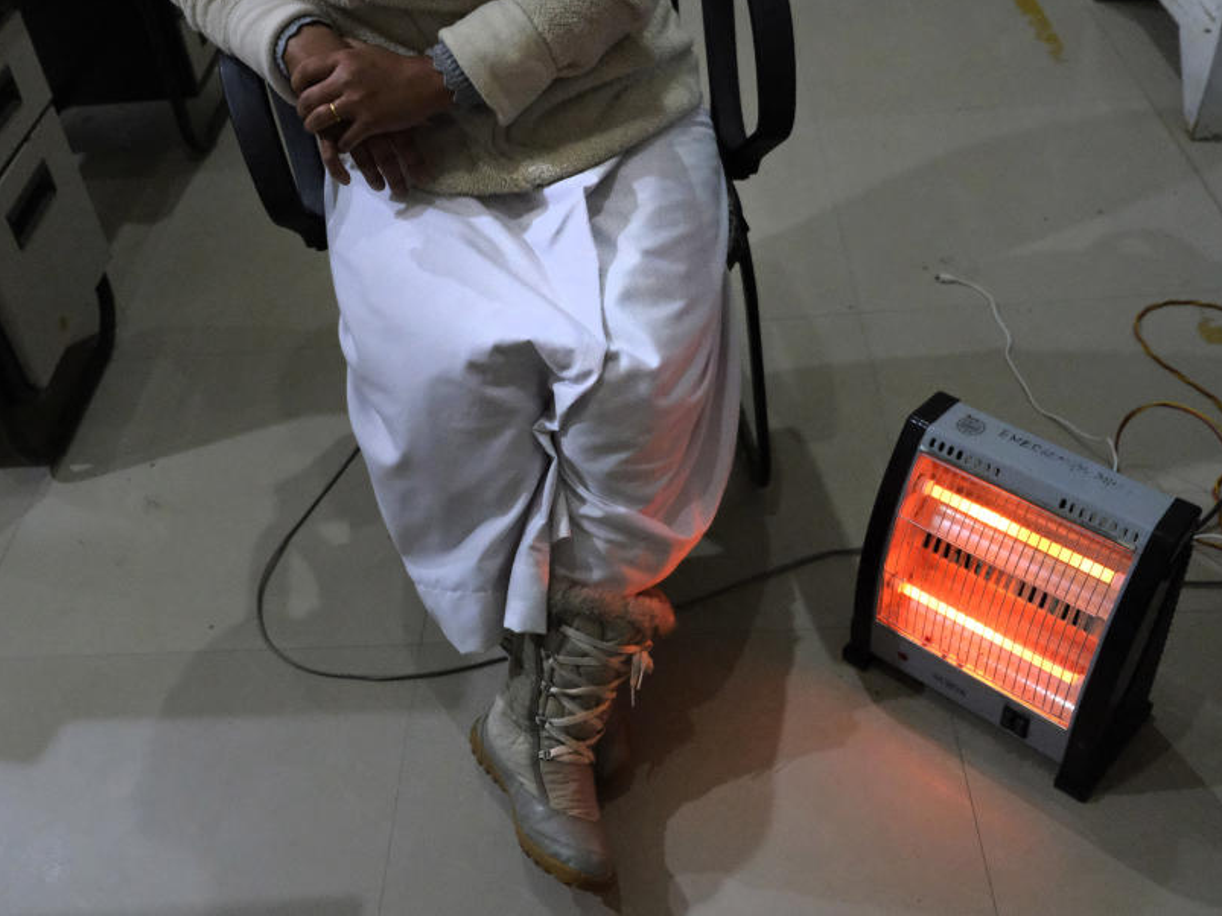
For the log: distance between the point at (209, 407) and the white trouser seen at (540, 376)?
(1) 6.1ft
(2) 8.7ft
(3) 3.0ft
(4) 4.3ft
(3) 3.0ft
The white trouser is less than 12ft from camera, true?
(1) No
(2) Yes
(2) Yes
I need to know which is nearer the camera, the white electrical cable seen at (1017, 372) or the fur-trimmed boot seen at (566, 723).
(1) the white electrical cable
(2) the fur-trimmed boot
(2) the fur-trimmed boot
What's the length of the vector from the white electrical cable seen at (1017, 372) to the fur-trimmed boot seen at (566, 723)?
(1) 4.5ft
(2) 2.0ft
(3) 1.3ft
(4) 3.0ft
(4) 3.0ft
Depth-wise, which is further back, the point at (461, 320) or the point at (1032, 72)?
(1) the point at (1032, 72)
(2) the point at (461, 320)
(1) the point at (1032, 72)
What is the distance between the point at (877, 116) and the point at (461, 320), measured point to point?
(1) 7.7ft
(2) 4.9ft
(2) 4.9ft
